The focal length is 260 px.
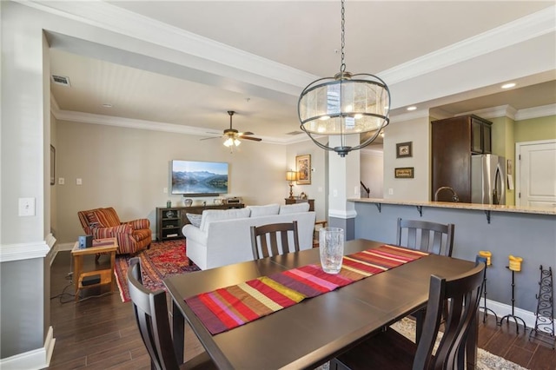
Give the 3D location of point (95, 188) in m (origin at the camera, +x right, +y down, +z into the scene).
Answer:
(-3.78, 0.08, 5.31)

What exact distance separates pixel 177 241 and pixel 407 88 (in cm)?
526

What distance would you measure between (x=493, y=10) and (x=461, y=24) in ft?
0.72

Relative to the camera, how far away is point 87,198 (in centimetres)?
522

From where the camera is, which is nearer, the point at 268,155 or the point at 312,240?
the point at 312,240

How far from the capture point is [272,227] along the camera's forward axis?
2139mm

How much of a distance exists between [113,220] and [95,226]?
560 mm

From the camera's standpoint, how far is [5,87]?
174 centimetres

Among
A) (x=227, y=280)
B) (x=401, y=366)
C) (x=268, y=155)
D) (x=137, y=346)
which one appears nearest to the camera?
(x=401, y=366)

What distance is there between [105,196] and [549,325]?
6.89m

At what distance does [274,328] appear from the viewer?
99cm

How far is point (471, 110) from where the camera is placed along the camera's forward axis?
4.51 meters

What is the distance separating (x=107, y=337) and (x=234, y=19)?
2.96 metres

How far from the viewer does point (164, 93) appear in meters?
4.02

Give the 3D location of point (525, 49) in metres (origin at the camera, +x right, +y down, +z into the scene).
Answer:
(2.17, -1.19, 2.25)

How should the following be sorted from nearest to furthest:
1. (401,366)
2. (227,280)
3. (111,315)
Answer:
(401,366) < (227,280) < (111,315)

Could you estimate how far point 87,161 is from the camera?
17.1ft

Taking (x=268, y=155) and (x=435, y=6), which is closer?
(x=435, y=6)

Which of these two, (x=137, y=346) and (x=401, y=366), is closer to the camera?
(x=401, y=366)

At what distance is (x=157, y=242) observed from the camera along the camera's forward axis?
5.61 meters

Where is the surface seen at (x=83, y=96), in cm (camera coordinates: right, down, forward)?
(-319, -145, 420)

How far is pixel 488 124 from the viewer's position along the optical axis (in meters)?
4.37

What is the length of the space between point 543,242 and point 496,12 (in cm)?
203
